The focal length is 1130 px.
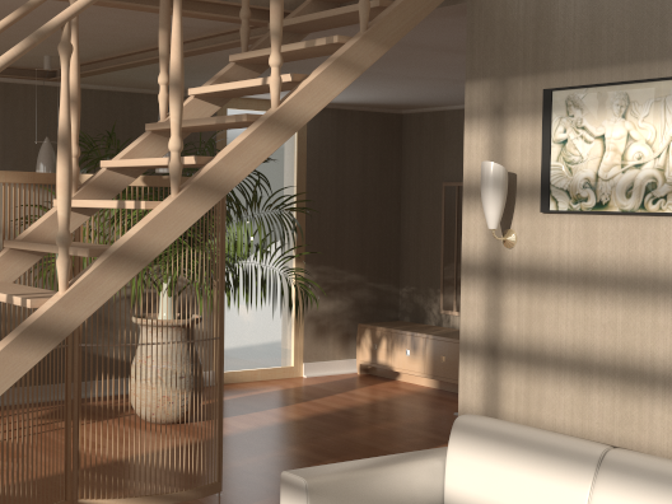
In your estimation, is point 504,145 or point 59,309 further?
point 504,145

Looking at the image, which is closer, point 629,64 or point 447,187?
point 629,64

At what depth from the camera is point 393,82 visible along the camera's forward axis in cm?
803

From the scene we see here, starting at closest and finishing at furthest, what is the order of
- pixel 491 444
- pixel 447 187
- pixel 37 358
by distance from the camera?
pixel 37 358 → pixel 491 444 → pixel 447 187

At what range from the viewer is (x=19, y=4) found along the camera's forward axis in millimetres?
5563

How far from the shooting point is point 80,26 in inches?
245

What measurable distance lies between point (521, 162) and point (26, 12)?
213 cm

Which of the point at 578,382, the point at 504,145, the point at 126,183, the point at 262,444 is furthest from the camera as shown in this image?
the point at 262,444

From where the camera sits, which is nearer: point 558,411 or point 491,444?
point 491,444

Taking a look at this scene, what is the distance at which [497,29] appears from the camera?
4.68m

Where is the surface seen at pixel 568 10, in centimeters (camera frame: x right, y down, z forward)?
(90, -94, 436)

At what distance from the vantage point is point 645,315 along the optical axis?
13.4 feet

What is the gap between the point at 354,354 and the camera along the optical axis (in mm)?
10261

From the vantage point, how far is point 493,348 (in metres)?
4.72

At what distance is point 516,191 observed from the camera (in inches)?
181

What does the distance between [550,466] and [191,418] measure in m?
4.52

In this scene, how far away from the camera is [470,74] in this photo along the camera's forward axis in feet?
15.8

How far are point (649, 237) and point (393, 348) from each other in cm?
575

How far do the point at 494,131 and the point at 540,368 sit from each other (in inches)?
39.4

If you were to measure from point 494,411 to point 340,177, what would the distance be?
18.2ft

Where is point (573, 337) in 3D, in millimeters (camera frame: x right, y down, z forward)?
(919, 332, 4357)

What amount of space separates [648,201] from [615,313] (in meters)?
0.44

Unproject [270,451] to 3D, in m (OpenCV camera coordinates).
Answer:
(-0.40, 1.22, 6.95)
